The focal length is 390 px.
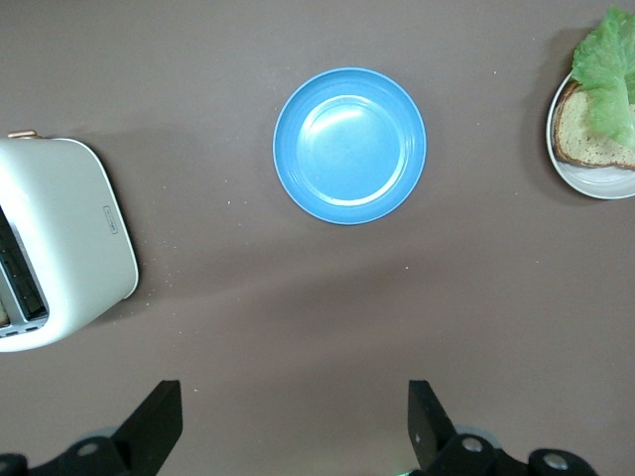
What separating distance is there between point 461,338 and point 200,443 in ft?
1.49

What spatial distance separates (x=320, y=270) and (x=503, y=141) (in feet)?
1.01

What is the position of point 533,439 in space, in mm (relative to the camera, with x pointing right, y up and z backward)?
(351, -327, -629)

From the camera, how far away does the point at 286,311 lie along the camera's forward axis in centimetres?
57.4

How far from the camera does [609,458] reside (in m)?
0.64

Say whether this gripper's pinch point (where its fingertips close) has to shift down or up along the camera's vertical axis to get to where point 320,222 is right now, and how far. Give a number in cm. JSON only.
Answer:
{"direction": "up", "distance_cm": 9.0}

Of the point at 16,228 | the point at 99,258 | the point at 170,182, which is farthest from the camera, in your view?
the point at 170,182

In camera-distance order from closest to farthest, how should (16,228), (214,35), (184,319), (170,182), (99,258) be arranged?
1. (16,228)
2. (99,258)
3. (214,35)
4. (170,182)
5. (184,319)

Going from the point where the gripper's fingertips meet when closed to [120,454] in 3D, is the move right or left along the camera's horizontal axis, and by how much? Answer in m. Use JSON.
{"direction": "left", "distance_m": 0.045}

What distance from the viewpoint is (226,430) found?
622 mm

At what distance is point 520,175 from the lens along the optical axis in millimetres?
531

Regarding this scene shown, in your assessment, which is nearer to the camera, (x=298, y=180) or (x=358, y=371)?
(x=298, y=180)

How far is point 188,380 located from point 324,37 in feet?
1.76

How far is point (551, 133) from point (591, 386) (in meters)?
0.41

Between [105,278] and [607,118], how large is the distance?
638 mm

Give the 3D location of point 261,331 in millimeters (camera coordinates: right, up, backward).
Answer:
(-90, -136, -582)

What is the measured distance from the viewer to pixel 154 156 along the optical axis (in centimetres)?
52.0

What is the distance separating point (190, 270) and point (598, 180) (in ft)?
1.93

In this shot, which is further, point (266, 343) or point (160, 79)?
point (266, 343)

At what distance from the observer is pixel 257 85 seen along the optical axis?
0.50m

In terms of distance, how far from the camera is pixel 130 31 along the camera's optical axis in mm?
484

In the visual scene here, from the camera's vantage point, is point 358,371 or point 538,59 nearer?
point 538,59

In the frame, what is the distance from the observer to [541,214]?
1.783 feet

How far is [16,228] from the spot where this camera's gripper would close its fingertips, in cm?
36.8

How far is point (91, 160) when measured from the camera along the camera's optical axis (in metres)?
0.49

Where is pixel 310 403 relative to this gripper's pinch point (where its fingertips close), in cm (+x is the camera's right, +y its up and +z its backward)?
(-0.7, -19.4, -44.6)

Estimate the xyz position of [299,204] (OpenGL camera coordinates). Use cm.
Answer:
(-2.9, 5.0, -51.5)
